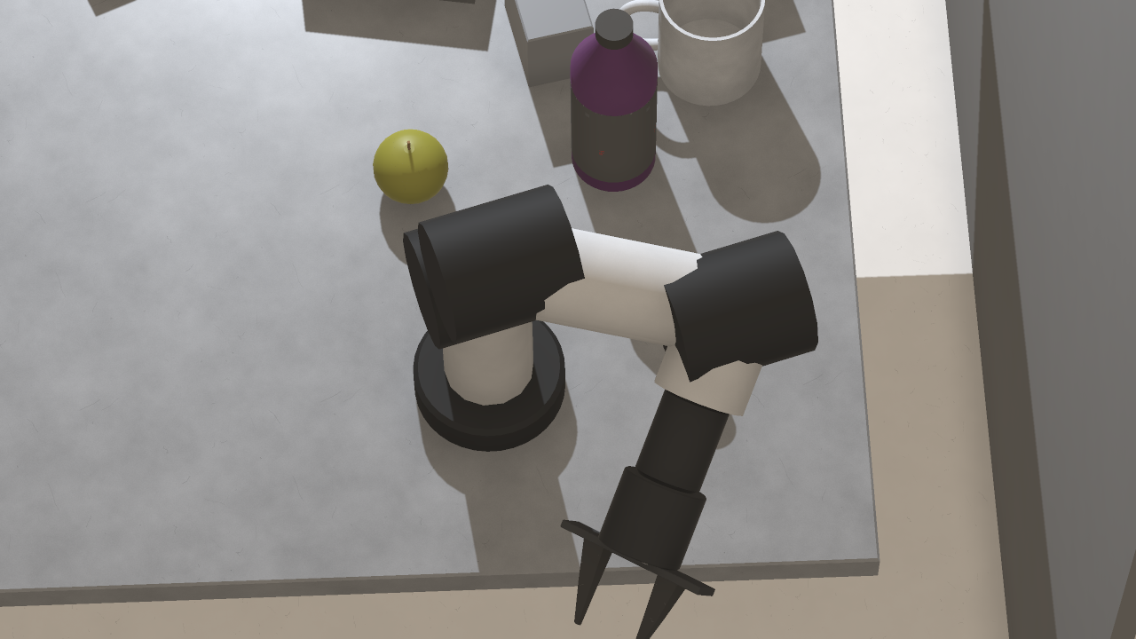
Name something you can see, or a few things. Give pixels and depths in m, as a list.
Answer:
- bottle (613, 105): 3.025 m

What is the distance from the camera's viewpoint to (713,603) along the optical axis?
12.437ft

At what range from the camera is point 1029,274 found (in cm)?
351.9

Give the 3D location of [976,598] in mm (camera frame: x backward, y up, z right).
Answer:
(-3791, -277, 406)

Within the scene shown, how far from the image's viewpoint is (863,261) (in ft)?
13.052

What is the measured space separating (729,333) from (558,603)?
1.076m

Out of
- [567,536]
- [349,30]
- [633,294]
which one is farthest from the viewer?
[349,30]

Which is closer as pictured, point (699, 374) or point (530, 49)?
point (699, 374)

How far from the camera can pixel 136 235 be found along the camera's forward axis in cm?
312.6

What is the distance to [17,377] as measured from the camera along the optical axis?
306.3 centimetres

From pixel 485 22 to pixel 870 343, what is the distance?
0.850 meters

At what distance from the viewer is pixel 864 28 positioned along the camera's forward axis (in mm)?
4118

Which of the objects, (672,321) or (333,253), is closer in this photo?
(672,321)

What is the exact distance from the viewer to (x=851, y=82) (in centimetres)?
408.5

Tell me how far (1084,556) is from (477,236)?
2.455ft

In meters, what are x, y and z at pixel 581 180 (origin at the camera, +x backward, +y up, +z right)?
(-3.148, 0.114, 0.011)

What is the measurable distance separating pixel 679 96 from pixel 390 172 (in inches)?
10.27

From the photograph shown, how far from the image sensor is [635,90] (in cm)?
302.1
